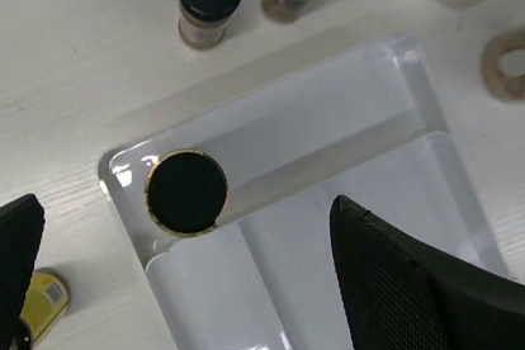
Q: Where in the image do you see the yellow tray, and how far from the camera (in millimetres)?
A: no yellow tray visible
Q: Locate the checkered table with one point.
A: not in frame
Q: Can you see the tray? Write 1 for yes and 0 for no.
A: 1
